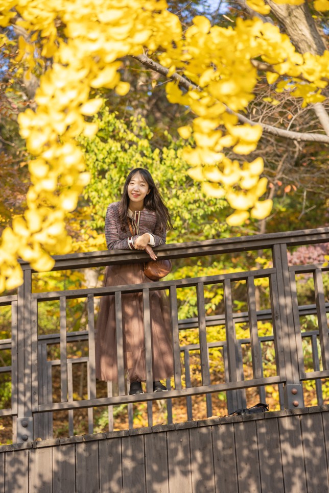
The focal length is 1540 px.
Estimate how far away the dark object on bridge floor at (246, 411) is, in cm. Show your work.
Endpoints: (228, 415), (269, 410)
Actual size ≈ 25.9 cm
Size in the image = √((269 − 228)² + (415 − 410)²) = 41 px
Depth = focal length × actual size ÷ size in the image = 1540 × 25.9 ÷ 41 = 972.8 cm
